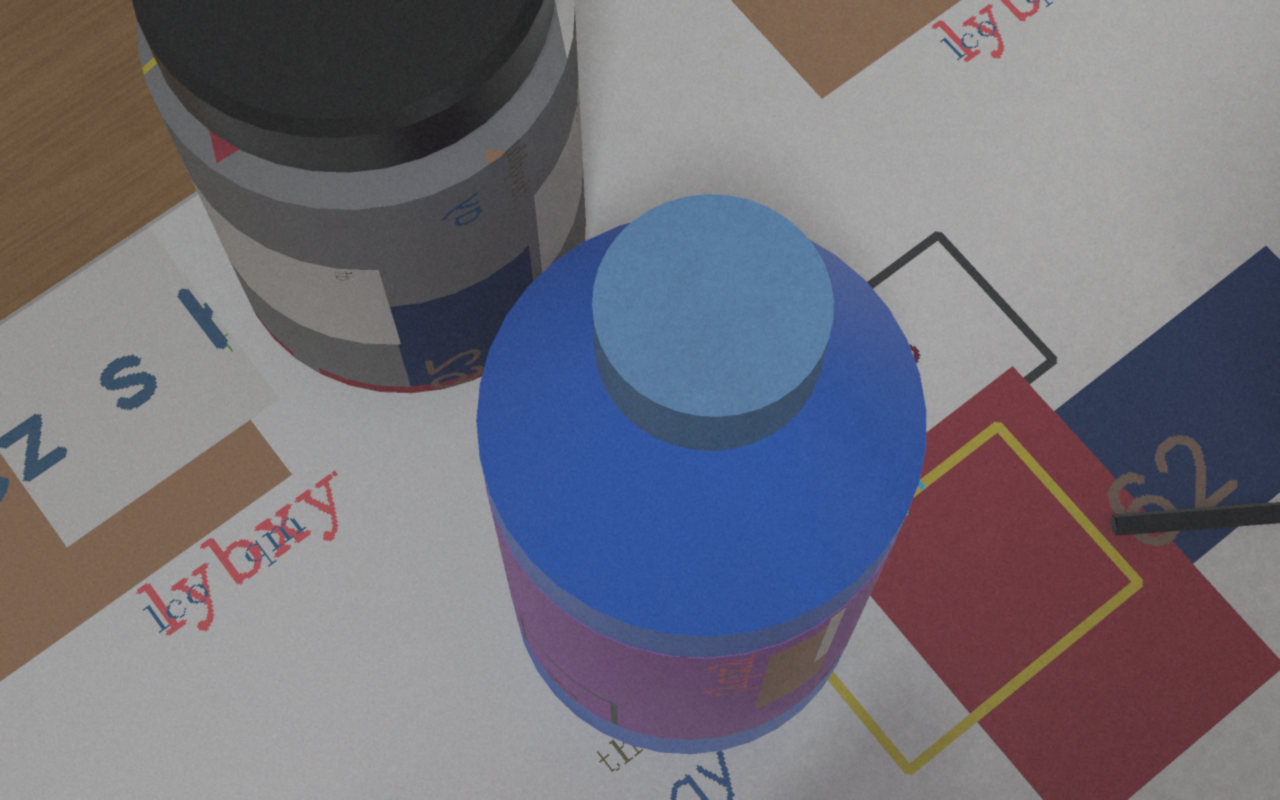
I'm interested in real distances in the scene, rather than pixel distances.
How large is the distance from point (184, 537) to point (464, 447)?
0.056 meters

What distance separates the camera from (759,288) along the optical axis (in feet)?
0.786

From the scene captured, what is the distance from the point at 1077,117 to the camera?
0.400 m

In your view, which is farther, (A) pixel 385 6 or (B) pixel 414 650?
(B) pixel 414 650

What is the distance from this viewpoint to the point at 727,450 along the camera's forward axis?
24.9 centimetres

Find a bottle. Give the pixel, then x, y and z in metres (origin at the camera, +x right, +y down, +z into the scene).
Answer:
(696, 469), at (0.007, 0.009, 0.251)

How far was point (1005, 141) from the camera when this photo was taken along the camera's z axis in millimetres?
398

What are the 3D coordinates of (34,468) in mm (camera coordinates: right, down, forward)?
(-117, 13, 373)

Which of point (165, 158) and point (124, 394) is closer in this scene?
point (124, 394)

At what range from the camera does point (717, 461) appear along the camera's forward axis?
25.0 centimetres

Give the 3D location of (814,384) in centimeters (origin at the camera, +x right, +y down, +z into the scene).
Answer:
(2.2, -0.2, 24.6)

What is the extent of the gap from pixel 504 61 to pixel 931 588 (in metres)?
0.140

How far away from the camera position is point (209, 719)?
0.356m

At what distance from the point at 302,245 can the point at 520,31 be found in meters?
0.054

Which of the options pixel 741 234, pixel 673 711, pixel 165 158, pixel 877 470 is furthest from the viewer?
pixel 165 158

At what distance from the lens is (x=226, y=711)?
0.357 metres

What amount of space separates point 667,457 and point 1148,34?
20.7 centimetres

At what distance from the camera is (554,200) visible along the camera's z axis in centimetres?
33.5
